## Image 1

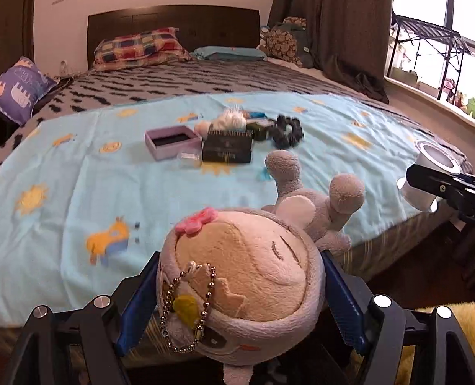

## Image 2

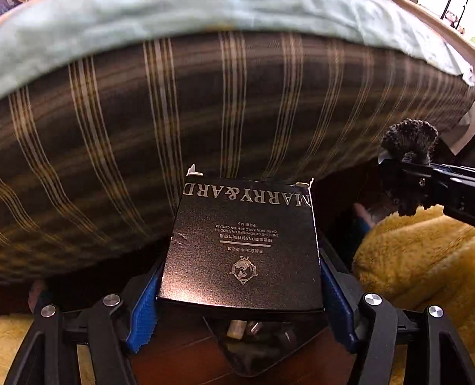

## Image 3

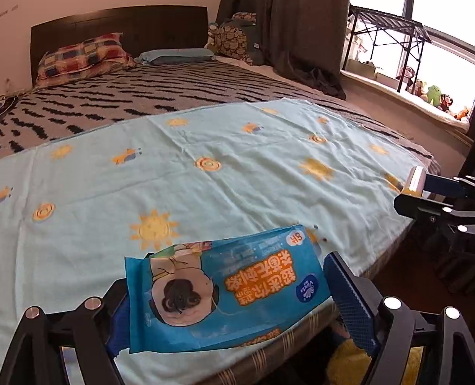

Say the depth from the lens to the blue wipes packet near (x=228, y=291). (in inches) Maybe 3.4 in.
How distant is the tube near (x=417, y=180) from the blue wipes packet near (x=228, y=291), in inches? Approximately 7.5 in.
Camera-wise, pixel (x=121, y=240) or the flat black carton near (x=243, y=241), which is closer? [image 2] The nearer one is the flat black carton near (x=243, y=241).
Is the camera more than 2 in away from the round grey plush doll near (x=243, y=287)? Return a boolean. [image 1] true
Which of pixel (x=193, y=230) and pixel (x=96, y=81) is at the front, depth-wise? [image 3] Pixel (x=193, y=230) is closer.
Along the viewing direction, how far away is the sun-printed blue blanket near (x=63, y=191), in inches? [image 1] 10.2 in or so.
